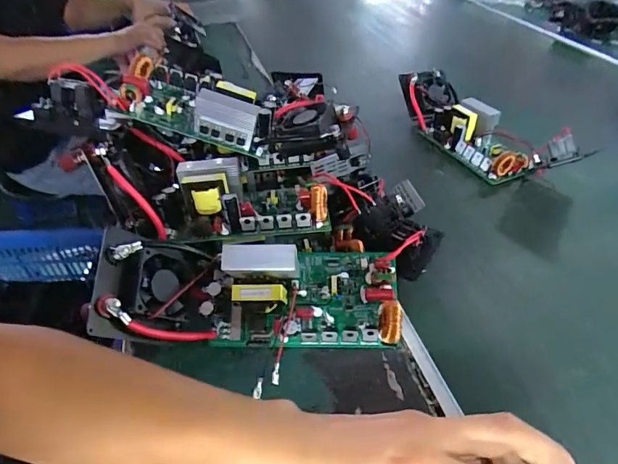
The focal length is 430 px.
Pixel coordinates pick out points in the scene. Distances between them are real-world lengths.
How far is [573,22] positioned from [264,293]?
1141 mm

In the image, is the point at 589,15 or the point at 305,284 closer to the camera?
the point at 305,284

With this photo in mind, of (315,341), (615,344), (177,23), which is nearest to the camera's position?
(315,341)

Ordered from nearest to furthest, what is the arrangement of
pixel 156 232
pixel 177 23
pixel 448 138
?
pixel 156 232, pixel 448 138, pixel 177 23

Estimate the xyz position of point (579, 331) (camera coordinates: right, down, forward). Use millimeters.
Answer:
(352, 130, 559)

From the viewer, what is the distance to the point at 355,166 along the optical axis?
557 millimetres

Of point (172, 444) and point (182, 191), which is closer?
point (172, 444)

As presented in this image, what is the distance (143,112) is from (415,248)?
0.36 meters

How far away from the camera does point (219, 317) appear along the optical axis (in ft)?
1.41

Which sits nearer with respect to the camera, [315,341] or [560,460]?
[560,460]

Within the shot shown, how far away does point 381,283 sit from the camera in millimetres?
421

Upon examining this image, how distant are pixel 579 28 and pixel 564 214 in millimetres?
763

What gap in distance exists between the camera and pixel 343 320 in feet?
1.41

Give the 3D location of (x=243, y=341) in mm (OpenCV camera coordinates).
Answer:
(-66, 110, 430)

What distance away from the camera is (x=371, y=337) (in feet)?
1.38

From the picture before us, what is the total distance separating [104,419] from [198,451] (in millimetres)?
65

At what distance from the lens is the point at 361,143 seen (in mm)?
580

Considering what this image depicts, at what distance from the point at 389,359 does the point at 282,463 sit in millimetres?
198

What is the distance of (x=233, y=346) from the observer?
0.43m

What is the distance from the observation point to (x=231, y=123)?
1.645ft

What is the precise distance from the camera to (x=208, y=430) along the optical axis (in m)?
0.26

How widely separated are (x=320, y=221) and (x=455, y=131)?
346mm

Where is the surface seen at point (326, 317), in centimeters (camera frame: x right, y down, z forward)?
(1.7, 8.5, 42.9)
